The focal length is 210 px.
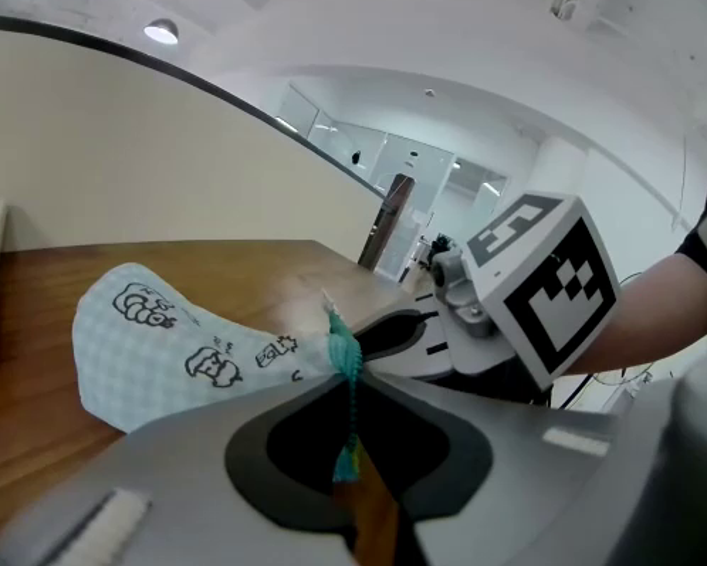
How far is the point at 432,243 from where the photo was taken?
383.6 centimetres

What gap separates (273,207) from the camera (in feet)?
1.585

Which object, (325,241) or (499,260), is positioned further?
(325,241)

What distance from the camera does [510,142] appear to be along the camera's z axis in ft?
8.154

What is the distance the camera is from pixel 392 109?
120.31 inches

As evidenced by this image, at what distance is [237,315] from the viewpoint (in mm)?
235

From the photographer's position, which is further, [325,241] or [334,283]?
[325,241]

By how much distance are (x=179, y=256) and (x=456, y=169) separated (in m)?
4.192

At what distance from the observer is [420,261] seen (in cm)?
401.0

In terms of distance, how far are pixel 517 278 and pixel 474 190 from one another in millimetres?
4385

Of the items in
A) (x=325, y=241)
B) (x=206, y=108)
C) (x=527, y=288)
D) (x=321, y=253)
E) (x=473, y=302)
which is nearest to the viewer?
(x=527, y=288)

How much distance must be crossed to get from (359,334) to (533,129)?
397.4 centimetres

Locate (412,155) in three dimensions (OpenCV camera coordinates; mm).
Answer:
(456, -982, 1454)

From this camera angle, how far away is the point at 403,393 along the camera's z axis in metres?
0.081

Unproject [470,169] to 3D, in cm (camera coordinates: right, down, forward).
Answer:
(203.2, -194.6, 313.3)

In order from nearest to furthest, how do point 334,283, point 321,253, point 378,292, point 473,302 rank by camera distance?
point 473,302 < point 334,283 < point 378,292 < point 321,253

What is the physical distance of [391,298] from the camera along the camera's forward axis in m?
0.509

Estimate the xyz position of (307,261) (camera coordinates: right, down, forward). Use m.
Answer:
(-0.109, -0.050, 0.494)

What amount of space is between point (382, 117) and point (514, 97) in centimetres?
219.1

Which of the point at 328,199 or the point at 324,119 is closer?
the point at 328,199

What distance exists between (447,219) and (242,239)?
403.0 centimetres

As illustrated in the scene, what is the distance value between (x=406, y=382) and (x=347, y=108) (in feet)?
15.475

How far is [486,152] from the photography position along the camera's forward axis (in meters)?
2.722
